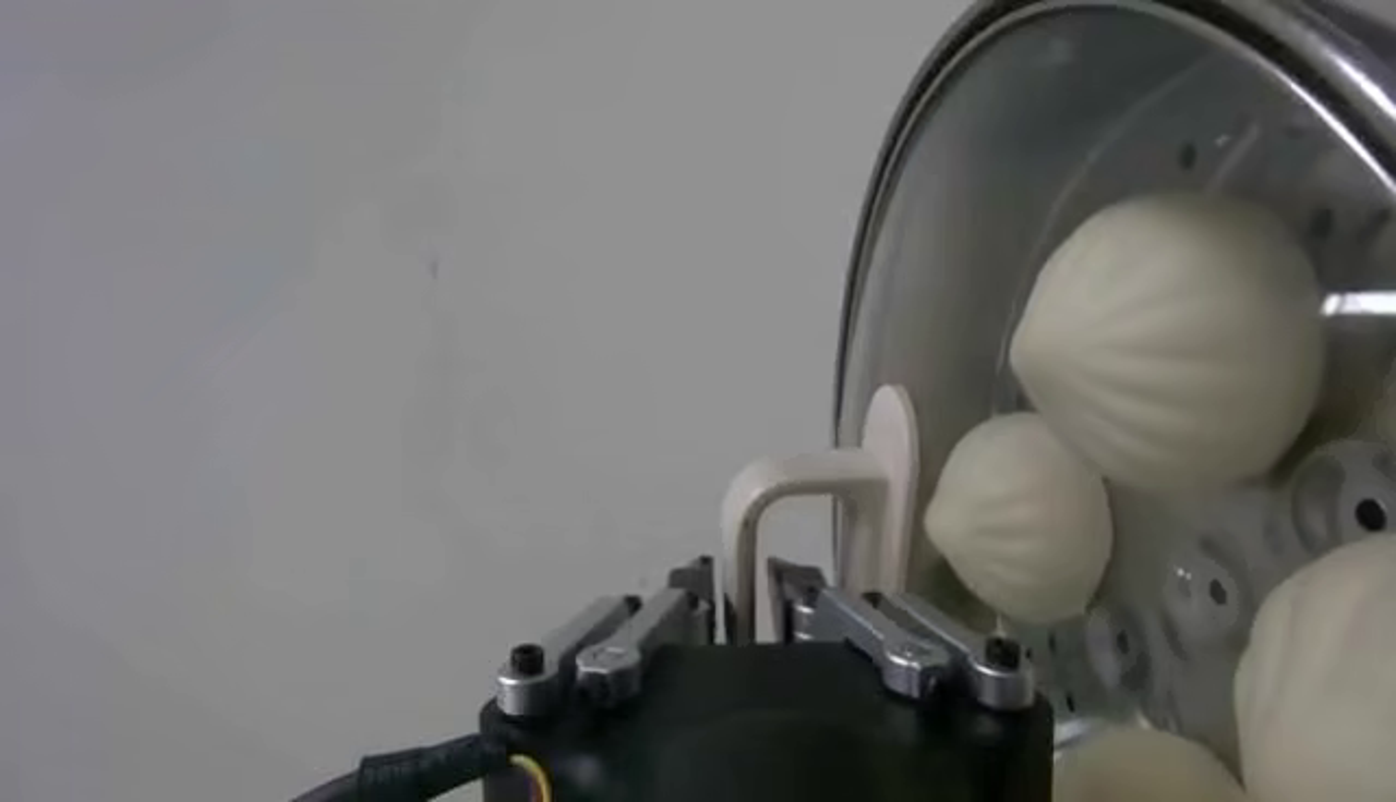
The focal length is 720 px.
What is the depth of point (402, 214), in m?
0.489
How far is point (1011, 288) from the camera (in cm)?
28.4
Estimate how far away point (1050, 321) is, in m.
0.185
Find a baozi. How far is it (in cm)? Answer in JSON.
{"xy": [1019, 508], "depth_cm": 24.4}
